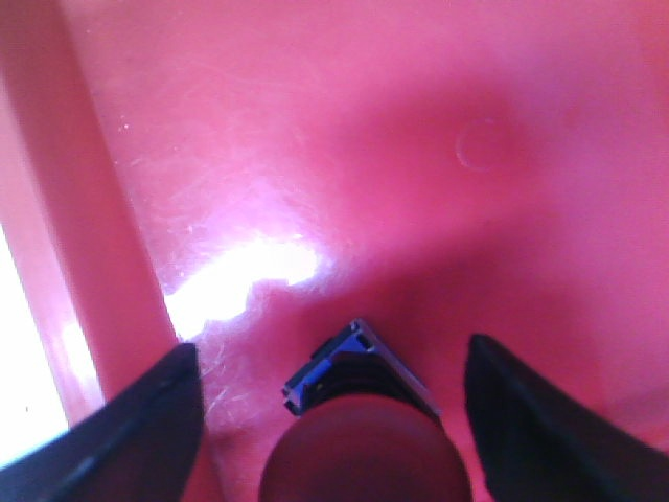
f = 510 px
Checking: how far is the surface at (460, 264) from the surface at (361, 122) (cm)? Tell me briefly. The distance is about 5.6 centimeters.
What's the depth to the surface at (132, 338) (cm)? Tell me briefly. Its depth is about 15.2 centimeters.
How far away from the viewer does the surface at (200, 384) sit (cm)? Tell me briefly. That's 11.5 centimeters.
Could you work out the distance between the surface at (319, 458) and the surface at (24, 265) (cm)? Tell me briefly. I get 10.1 centimeters.
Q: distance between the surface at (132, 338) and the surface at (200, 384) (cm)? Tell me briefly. roughly 4.8 centimeters
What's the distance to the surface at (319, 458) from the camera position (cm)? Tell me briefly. 8.9 centimeters, roughly.
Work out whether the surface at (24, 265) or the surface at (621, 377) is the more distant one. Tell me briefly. It's the surface at (621, 377).
